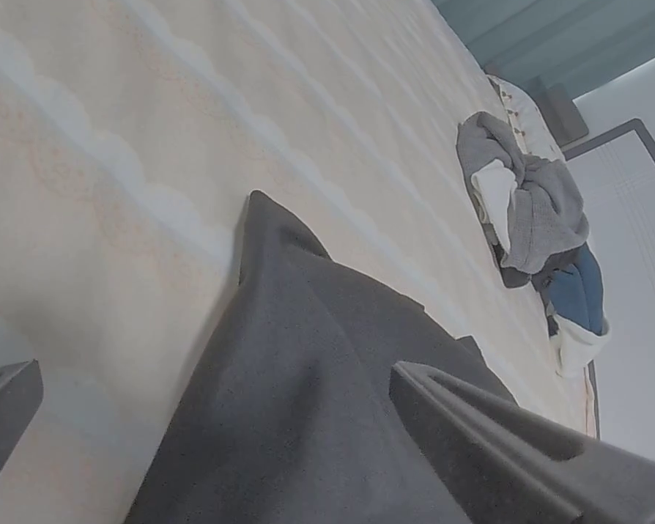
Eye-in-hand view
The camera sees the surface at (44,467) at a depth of 8.0 cm.
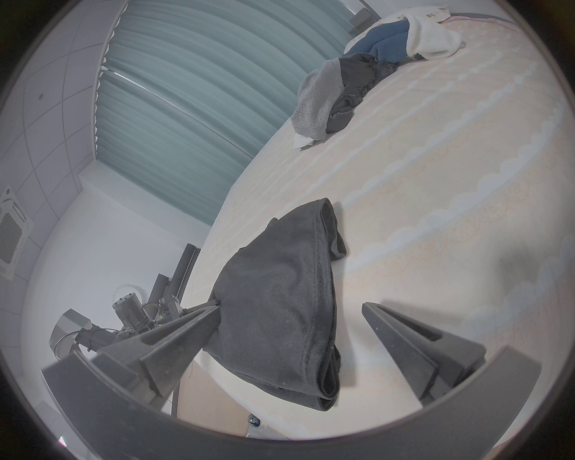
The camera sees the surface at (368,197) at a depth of 15.0 cm.
